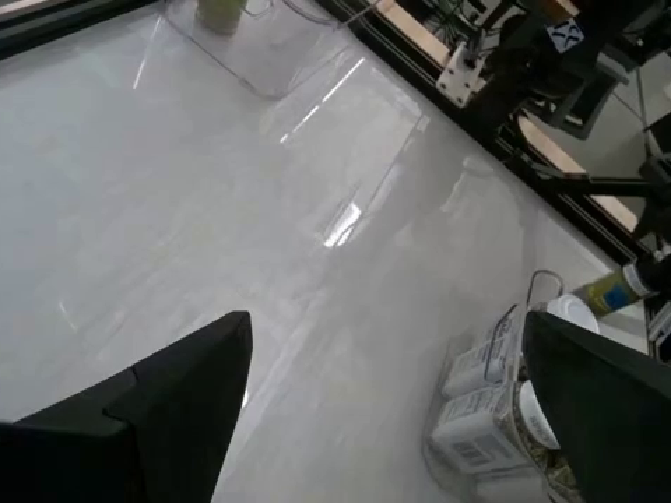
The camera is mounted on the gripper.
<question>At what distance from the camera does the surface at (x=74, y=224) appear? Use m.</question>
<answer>Approximately 0.310 metres</answer>
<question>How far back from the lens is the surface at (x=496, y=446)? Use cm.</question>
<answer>Approximately 29.7 centimetres</answer>
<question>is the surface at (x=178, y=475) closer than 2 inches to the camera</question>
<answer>No</answer>
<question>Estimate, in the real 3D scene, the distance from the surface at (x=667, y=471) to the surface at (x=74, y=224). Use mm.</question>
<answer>Approximately 338 millimetres</answer>
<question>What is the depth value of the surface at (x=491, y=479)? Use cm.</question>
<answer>Approximately 32.2 centimetres</answer>
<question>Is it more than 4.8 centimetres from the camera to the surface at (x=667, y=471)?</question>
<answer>Yes</answer>
